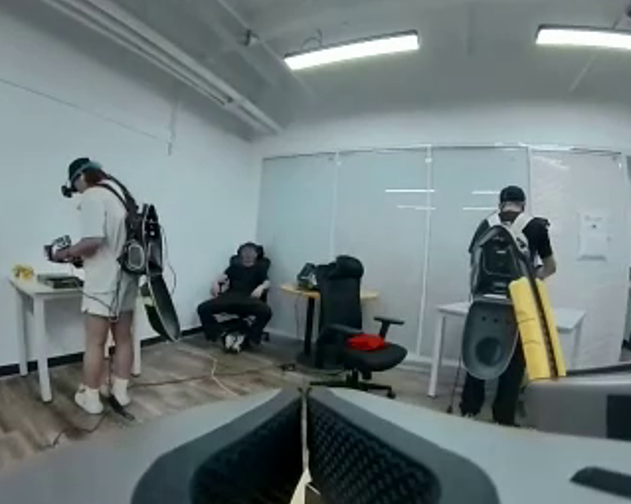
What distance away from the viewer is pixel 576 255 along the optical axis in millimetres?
2473

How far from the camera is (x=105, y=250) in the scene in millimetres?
1412

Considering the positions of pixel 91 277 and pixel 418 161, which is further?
pixel 418 161

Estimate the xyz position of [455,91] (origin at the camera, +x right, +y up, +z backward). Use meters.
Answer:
(1.602, 1.808, -2.988)

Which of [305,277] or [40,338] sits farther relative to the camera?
[305,277]

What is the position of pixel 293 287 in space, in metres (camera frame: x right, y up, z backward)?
(-0.202, -0.334, -2.771)

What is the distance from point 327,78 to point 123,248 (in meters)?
3.300

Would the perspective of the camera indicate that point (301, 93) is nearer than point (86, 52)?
No

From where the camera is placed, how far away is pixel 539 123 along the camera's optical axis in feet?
8.680

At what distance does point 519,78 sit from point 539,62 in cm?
34.1

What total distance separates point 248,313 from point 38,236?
2007 millimetres

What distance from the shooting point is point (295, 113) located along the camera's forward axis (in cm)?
372.7

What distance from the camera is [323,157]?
11.653ft

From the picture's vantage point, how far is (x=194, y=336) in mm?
3139

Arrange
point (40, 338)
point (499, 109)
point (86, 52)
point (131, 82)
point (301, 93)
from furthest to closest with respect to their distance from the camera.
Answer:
point (301, 93) → point (499, 109) → point (131, 82) → point (86, 52) → point (40, 338)

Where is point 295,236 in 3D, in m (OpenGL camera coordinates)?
(-0.242, 0.194, -3.642)

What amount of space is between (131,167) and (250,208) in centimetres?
174.0

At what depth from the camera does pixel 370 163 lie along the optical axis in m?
3.327

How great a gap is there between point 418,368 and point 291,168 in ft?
9.026

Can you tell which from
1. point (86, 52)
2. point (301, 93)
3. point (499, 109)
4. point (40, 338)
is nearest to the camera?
point (40, 338)

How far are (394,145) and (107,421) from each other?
11.629ft

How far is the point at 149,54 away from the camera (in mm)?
1999

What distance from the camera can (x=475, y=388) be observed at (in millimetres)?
1664
